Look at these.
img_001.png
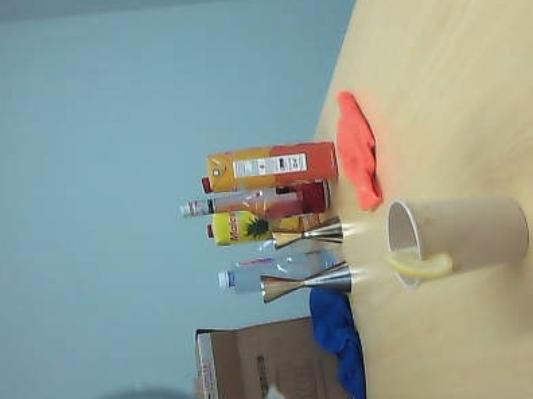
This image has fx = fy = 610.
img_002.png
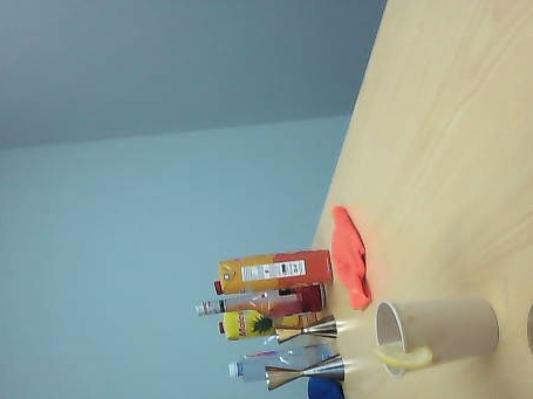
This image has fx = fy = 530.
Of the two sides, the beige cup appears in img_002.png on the right.
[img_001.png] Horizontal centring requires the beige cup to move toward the left.
